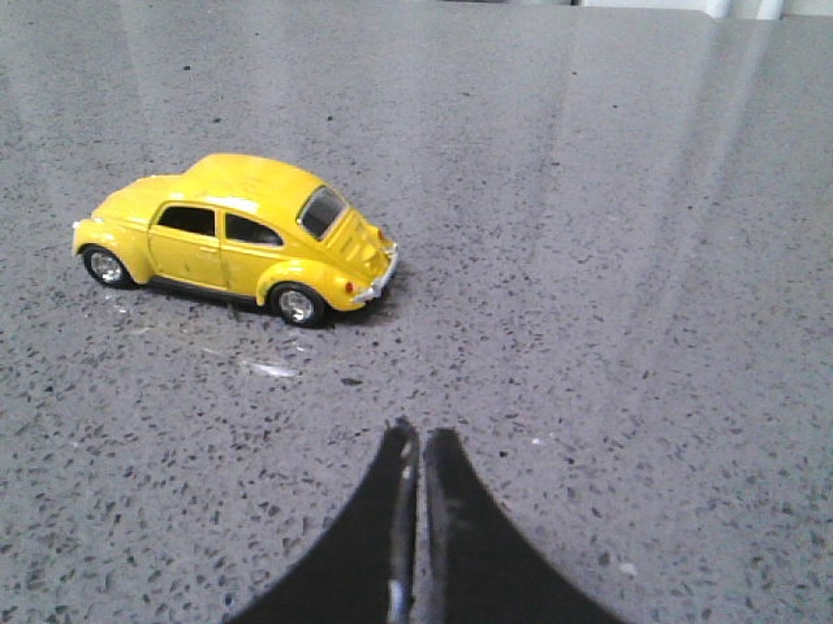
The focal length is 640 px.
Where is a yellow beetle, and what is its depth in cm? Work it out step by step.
Location: (253, 228)
Edges: (101, 204), (396, 265)
Apparent size = √((396 - 101)² + (265 - 204)²) = 301 px
Actual size ≈ 10.3 cm
Distance from the camera = focal length · actual size / apparent size = 640 · 10.3 / 301 = 21.9 cm
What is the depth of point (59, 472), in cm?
16.2
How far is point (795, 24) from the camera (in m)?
0.576
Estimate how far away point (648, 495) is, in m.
0.164
